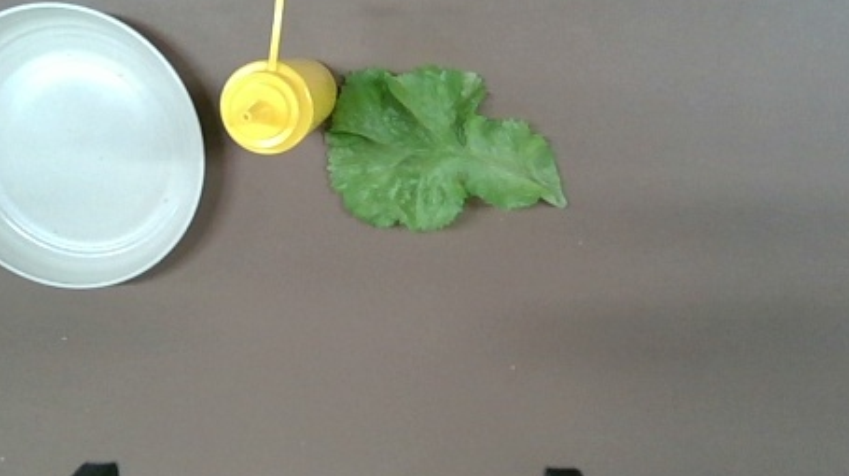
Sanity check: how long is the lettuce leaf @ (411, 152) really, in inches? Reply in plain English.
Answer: Taking its longest dimension, the lettuce leaf @ (411, 152) measures about 5.9 in.
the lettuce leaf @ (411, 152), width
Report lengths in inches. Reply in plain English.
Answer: The estimated width of the lettuce leaf @ (411, 152) is 4.0 in.
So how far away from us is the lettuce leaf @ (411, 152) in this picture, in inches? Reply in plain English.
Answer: In camera coordinates, the lettuce leaf @ (411, 152) has a depth of 19.6 in.
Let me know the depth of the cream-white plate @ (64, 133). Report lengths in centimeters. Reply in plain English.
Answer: From the lens, the cream-white plate @ (64, 133) is about 51.2 cm away.
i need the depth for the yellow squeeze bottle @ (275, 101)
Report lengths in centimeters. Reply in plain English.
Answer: In this image, the depth of the yellow squeeze bottle @ (275, 101) is roughly 35.3 cm.
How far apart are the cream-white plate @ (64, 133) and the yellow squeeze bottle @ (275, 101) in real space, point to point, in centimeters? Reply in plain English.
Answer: The straight-line distance between the cream-white plate @ (64, 133) and the yellow squeeze bottle @ (275, 101) is 23.6 cm.
